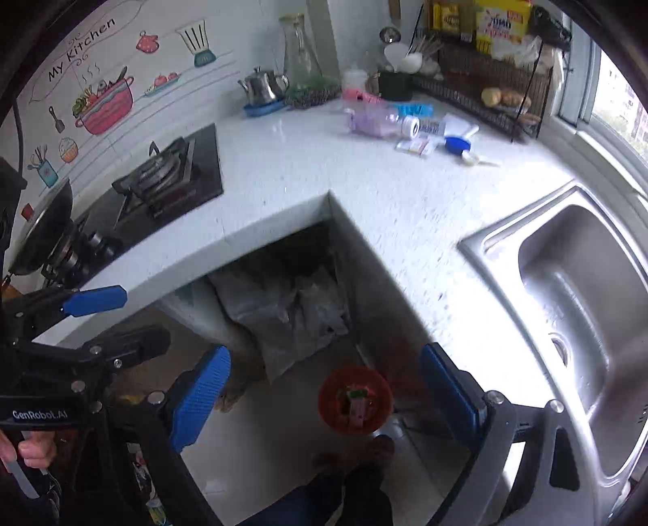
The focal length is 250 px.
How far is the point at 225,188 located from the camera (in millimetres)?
349

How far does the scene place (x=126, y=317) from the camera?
0.305 meters

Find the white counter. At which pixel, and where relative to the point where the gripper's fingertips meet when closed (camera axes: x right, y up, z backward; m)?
(385, 202), offset (0.070, 0.122, -0.148)

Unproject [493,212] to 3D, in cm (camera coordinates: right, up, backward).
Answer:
(21.0, 7.8, -24.8)

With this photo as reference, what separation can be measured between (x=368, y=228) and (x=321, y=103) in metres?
0.440

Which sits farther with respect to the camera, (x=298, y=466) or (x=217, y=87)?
(x=298, y=466)

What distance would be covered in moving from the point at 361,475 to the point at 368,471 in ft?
0.092

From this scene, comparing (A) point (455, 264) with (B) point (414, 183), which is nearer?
(A) point (455, 264)

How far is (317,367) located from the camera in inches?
37.16

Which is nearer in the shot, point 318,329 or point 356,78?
point 356,78

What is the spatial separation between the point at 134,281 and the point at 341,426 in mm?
716

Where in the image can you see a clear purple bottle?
[373, 121]

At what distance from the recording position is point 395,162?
321mm

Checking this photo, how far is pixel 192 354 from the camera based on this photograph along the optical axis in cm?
55.8

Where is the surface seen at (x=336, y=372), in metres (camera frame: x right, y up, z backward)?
(0.031, -0.300, -0.710)

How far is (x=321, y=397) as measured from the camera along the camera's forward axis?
67.9cm

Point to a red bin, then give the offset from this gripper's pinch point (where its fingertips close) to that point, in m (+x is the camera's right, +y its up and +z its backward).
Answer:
(376, 389), offset (0.166, -0.343, -0.609)

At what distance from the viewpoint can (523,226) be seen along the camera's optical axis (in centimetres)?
23.0

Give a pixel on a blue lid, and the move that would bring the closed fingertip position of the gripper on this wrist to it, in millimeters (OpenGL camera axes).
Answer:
(458, 144), offset (208, 243, -177)

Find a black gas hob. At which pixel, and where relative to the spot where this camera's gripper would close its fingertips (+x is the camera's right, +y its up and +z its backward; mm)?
[162,181], offset (-336, 227, -263)

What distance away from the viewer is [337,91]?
0.488m

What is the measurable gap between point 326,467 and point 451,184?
97.1 cm

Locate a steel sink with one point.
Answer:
(587, 304)
